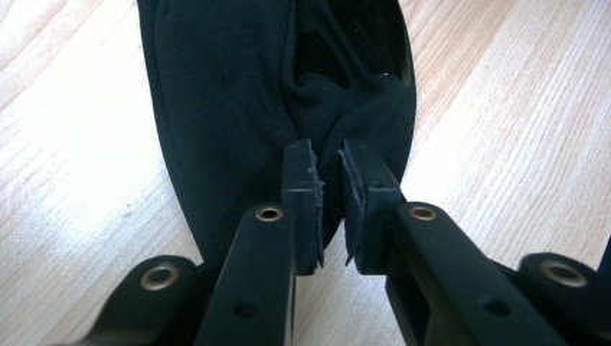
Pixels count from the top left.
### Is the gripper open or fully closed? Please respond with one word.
Open

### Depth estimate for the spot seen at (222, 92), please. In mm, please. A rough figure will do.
102 millimetres

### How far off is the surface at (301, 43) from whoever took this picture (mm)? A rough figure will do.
113 millimetres

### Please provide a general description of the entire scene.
A dark fabric item with a glossy black portion lies on a pale, wood-grained surface. Two dark gripper fingers with worn, ragged inner pads extend over the fabric from the lower edge of the view, with a narrow gap between them. Metallic round fittings are visible on the gripper's linkages.

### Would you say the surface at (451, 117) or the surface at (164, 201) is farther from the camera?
the surface at (451, 117)

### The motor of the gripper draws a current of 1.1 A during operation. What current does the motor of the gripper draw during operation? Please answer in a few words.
1.1 A

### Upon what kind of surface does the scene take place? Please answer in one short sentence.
The scene takes place on a light surface with a wood-grain appearance.

